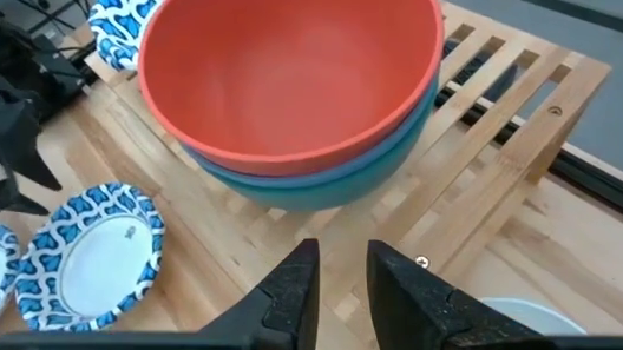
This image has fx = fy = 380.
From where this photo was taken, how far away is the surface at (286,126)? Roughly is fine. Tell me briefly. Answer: Seen from the camera, the surface at (286,126) lies at a depth of 230 mm.
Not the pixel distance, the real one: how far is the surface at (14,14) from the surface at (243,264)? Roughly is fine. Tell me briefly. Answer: Between the surface at (14,14) and the surface at (243,264), the distance is 3244 mm.
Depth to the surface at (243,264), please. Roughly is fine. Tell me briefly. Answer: The depth of the surface at (243,264) is 438 mm.
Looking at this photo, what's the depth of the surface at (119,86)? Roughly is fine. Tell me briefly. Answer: The range from the camera to the surface at (119,86) is 374 mm.
